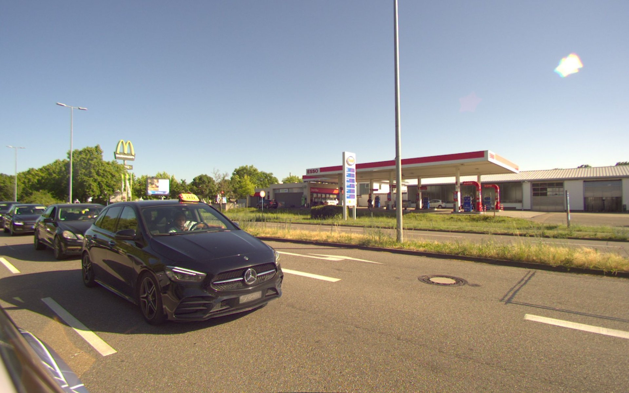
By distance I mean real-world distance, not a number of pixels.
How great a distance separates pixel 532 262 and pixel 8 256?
13801 mm

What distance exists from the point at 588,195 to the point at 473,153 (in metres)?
25.3

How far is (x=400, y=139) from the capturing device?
9.81 metres

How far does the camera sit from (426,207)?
46.8 m

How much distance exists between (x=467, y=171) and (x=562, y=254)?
3757 cm

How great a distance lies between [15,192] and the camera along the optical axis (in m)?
50.9

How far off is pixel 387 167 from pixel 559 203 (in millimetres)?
27849

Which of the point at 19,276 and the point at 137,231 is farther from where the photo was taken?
the point at 19,276

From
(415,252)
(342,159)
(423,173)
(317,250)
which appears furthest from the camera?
(423,173)

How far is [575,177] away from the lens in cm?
4443

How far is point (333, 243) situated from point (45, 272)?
7.43 meters

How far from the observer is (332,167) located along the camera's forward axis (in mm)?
42781

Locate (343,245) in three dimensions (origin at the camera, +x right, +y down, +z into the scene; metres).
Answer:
(1.07, 1.52, 10.29)

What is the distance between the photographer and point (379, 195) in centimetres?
6452

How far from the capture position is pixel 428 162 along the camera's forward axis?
34455 mm

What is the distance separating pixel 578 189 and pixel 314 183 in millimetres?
38006

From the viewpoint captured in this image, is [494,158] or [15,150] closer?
[494,158]

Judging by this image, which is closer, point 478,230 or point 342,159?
point 478,230

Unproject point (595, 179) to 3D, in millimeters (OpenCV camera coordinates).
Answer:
(37788, -2060, 43187)

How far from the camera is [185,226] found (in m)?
5.90

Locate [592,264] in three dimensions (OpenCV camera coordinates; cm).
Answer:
(572, 135, 660)

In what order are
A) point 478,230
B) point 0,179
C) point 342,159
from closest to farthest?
point 478,230
point 342,159
point 0,179

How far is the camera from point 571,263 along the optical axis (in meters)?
6.84
